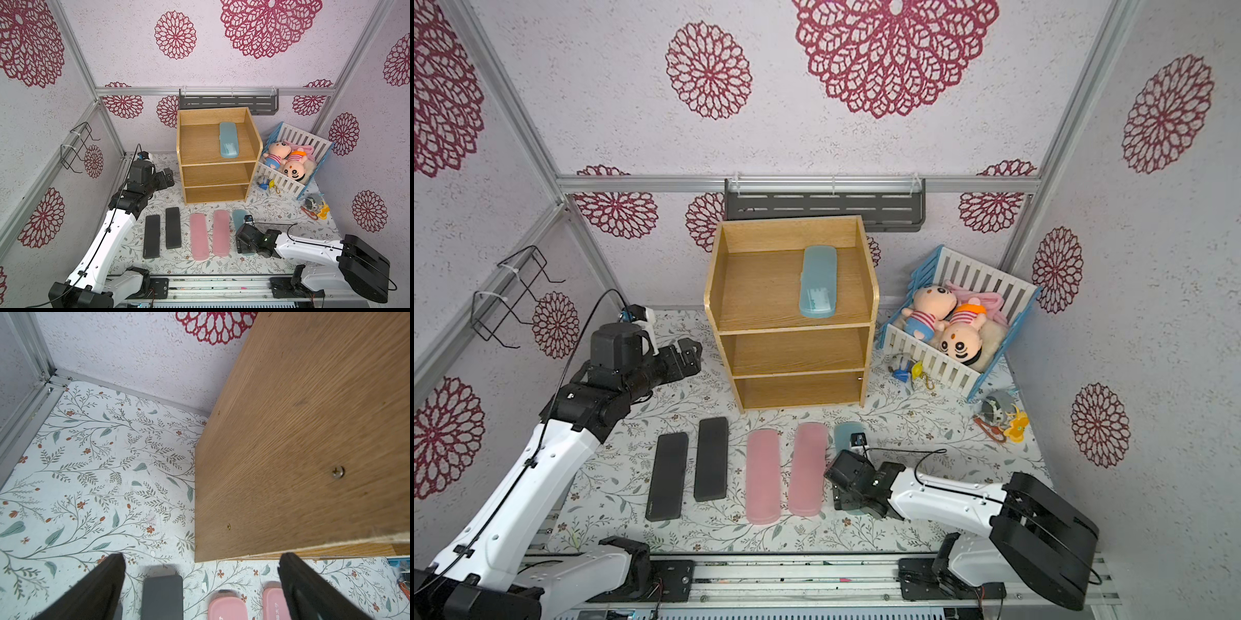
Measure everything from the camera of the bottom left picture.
Check: the shelf @ (318, 445) nearer than 0.28 m to camera? (yes/no) -> Yes
Check: the surface at (221, 511) nearer than 0.2 m to camera? (yes/no) -> No
Check: the surface at (32, 494) nearer than 0.1 m to camera? (yes/no) -> No
Check: the surface at (171, 580) nearer than 0.1 m to camera? (yes/no) -> No
Check: the surface at (257, 435) nearer than 0.09 m to camera? (yes/no) -> No
Check: the surface at (248, 456) nearer than 0.1 m to camera? (yes/no) -> No
Relative to the camera, is the surface at (333, 345) nearer than the surface at (240, 522)? (yes/no) -> Yes
